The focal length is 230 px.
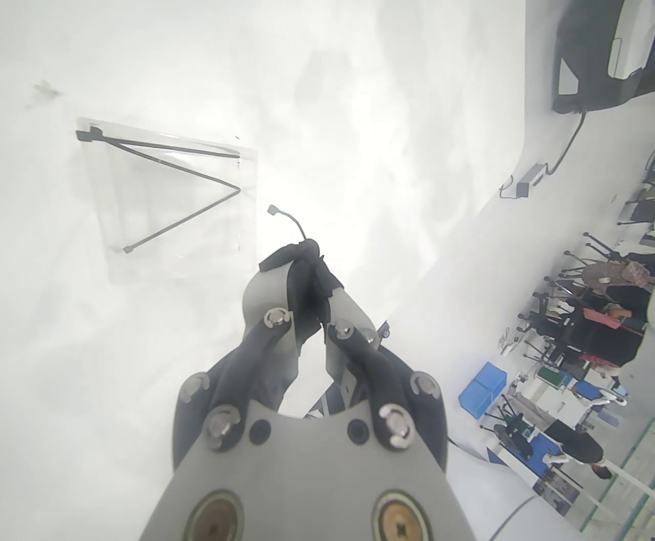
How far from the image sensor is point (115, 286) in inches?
7.13

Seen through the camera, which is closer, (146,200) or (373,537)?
(373,537)

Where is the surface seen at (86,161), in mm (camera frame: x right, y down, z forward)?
(-150, -71, 150)

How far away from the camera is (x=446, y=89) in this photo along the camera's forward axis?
0.914 feet

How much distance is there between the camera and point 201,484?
0.051 meters

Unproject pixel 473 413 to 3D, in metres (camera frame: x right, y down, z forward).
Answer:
(2.189, 2.006, 3.162)

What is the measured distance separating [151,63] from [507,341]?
443.8cm

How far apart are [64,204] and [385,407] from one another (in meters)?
0.222

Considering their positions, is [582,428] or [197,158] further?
[582,428]

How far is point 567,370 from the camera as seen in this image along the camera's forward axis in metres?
3.180

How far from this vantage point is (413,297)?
1.664 m

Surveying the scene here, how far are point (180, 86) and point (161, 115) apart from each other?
24 millimetres

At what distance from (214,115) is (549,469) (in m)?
5.973

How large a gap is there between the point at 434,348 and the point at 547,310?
79.30 inches

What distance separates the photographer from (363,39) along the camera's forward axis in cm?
21.0

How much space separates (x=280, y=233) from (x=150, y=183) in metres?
0.112

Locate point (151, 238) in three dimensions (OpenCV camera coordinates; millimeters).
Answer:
(-130, -24, 181)

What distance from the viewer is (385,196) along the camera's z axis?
290 millimetres

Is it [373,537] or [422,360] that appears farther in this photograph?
[422,360]

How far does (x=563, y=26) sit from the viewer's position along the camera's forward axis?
1332 millimetres

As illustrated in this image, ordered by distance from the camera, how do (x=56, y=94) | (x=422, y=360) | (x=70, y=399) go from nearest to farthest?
(x=56, y=94) → (x=70, y=399) → (x=422, y=360)

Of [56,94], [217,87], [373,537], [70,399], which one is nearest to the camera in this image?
[373,537]

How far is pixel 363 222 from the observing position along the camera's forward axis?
0.941ft
